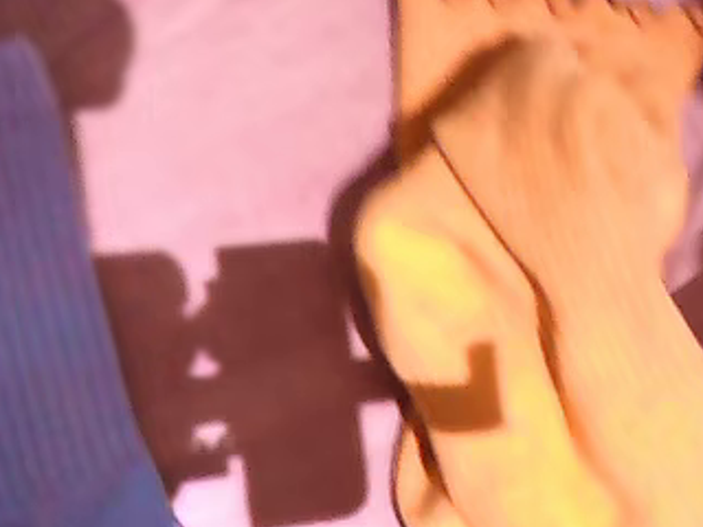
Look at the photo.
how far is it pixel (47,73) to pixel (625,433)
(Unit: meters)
Best guess: 0.16 m.
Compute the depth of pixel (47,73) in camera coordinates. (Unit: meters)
Estimated at 0.23 m.
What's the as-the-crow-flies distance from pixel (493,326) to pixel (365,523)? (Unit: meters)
It's about 0.06 m.
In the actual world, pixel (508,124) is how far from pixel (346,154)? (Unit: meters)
I'd say 0.04 m.
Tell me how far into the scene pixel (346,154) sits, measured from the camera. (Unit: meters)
Depth: 0.25 m.
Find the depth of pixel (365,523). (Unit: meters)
Looks like 0.24 m.
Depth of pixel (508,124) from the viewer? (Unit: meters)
Maybe 0.24 m.
